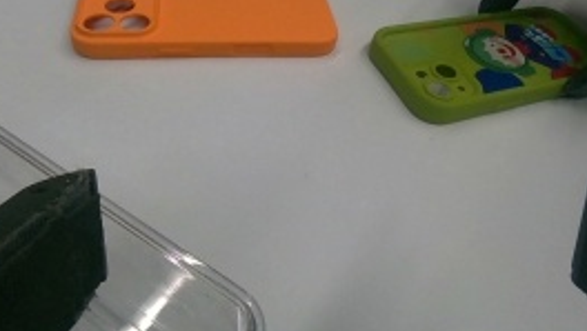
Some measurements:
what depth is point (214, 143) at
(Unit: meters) 0.235 m
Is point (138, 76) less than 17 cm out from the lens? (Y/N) N
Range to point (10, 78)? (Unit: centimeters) 24.8 cm
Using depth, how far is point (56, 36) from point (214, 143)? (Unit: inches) 4.8 in
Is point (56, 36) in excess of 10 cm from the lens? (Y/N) Y
